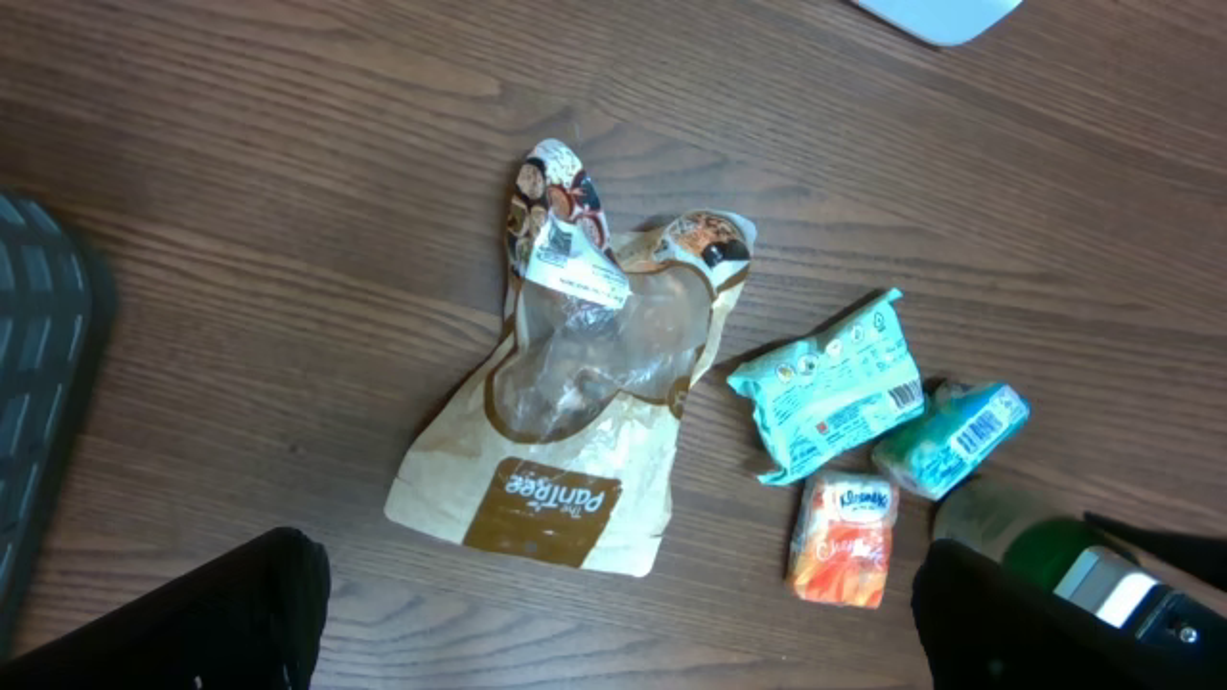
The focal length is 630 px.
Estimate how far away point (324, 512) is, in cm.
33.5
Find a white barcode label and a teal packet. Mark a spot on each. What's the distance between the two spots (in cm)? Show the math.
White barcode label: at (905, 393), depth ~ 36.2 cm
Teal packet: at (833, 386), depth ~ 35.2 cm
Difference in the image plane ~ 4.7 cm
Depth difference = 36.2 - 35.2 = 1.0 cm
Straight-line distance = sqrt(difference in the image plane**2 + depth difference**2) = sqrt(4.7**2 + 1.0**2) = 4.8 cm
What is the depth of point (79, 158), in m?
0.30
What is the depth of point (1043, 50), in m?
0.39
